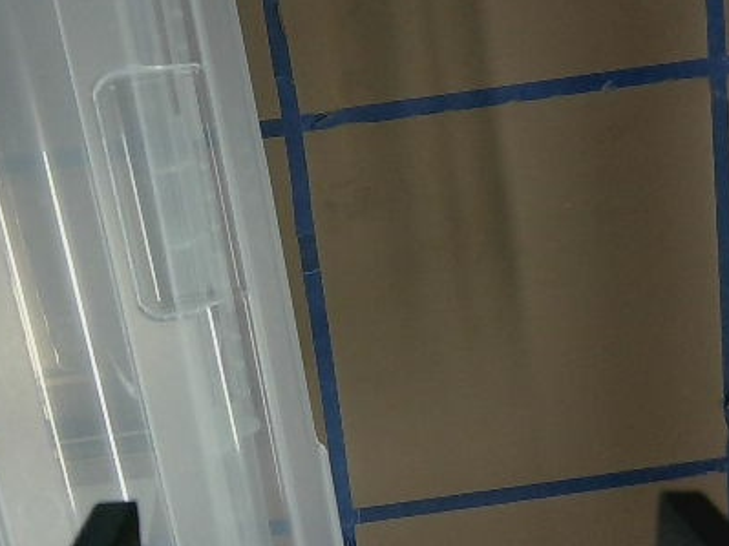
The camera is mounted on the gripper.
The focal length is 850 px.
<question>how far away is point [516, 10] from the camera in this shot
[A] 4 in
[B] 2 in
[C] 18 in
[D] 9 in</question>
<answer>C</answer>
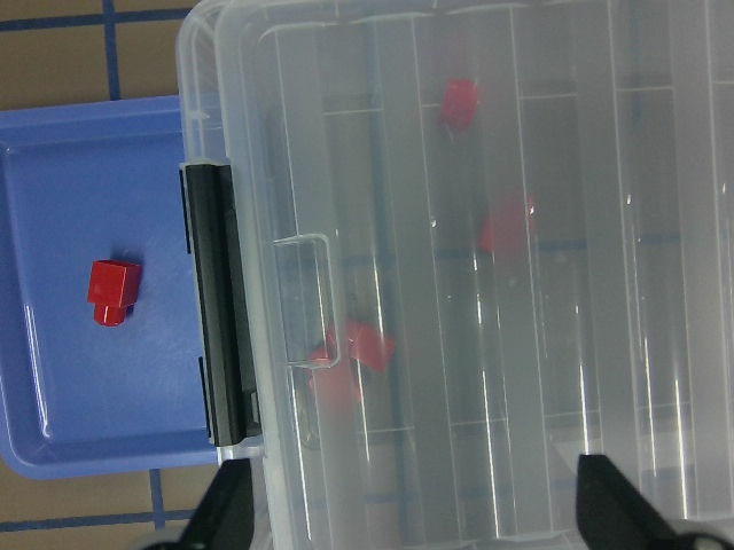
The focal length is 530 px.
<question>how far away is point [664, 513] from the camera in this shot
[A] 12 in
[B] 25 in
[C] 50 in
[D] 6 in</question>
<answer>A</answer>
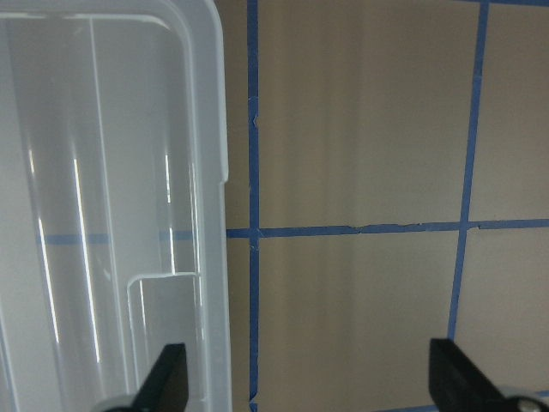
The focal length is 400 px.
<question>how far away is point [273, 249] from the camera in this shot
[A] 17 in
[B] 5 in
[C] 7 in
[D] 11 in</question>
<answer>A</answer>
